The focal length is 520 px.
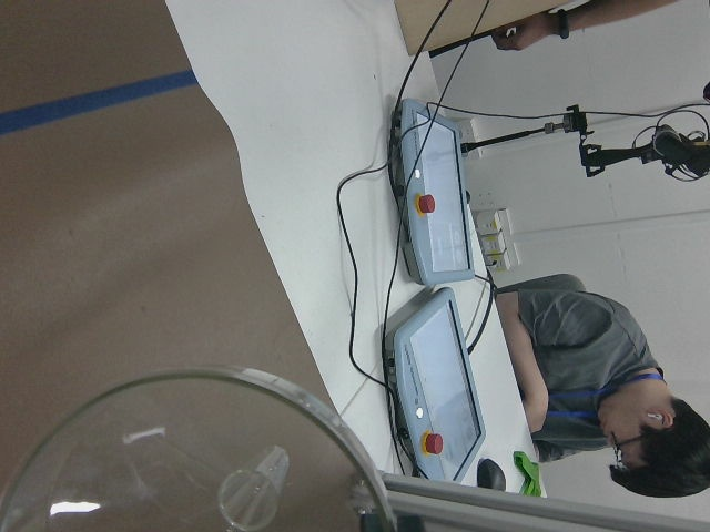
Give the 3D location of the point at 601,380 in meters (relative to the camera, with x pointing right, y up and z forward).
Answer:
(0.600, -0.272, 1.256)

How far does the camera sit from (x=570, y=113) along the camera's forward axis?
101.1cm

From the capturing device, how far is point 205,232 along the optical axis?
0.352 metres

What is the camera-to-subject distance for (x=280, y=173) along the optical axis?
23.03 inches

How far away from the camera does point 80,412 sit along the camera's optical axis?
7.53 inches

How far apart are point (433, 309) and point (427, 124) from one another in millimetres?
299

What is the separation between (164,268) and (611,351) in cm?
117.4

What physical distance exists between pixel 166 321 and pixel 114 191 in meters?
0.084

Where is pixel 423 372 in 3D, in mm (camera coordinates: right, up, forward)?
(101, -155, 770)

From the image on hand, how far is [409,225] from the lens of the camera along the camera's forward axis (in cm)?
78.3

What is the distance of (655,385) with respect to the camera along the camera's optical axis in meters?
1.221

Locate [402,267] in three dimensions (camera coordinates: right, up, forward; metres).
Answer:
(0.072, 0.002, 0.799)

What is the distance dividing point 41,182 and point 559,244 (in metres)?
2.362

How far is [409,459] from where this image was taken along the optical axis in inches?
29.11

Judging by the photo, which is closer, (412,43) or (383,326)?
(383,326)

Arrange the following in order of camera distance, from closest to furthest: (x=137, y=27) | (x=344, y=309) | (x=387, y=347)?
(x=137, y=27), (x=344, y=309), (x=387, y=347)

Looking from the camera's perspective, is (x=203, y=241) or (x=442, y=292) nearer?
(x=203, y=241)

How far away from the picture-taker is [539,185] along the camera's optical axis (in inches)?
91.38

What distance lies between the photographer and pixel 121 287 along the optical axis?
0.299 metres

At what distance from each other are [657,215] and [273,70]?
2.035 m

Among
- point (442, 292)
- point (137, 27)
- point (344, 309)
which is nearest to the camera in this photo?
point (137, 27)

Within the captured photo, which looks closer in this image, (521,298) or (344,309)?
(344,309)

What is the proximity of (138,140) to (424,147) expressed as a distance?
584 millimetres
